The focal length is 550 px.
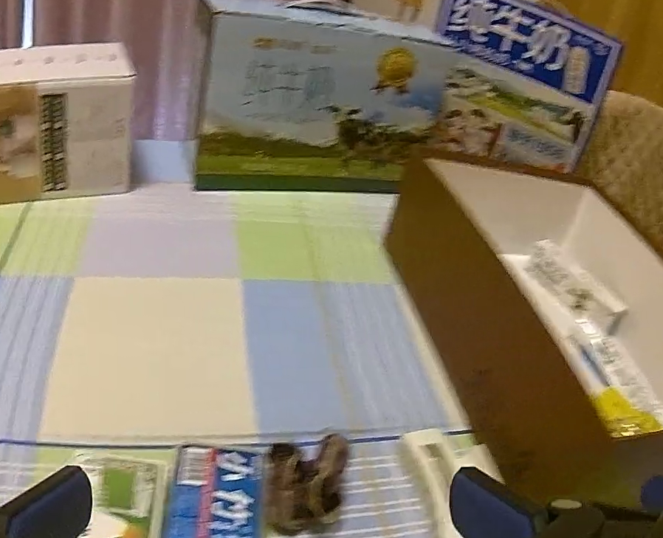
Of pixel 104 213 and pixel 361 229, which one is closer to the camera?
pixel 104 213

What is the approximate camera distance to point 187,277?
0.465m

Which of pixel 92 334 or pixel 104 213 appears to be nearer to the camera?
pixel 92 334

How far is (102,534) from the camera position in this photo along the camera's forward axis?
9.32 inches

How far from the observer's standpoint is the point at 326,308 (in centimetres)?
47.4

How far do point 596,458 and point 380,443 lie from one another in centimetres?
15.4

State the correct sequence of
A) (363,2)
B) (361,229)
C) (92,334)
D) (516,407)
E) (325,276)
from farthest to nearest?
(363,2) → (361,229) → (325,276) → (92,334) → (516,407)

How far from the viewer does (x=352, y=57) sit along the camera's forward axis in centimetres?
55.0

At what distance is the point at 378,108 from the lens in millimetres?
599

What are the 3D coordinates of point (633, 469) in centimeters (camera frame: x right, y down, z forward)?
(19.1, 11.6, 28.9)

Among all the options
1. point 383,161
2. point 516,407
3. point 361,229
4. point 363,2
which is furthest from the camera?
point 363,2

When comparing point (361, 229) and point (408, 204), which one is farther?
point (361, 229)

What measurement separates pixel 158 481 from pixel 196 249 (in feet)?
0.871

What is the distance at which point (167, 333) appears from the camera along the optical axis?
40.6 centimetres

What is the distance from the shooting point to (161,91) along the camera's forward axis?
1.413 metres

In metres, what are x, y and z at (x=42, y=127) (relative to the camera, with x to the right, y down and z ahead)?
(-0.269, -0.143, 0.462)

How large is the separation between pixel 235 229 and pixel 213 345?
162 millimetres

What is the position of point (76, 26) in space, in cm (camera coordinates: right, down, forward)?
(-64.1, -65.8, 123.8)

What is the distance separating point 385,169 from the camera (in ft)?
2.151

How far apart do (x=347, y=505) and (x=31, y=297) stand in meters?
0.295

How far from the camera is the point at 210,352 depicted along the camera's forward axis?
0.402 m

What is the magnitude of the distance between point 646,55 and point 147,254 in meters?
0.829

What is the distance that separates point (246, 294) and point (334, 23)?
0.291 metres
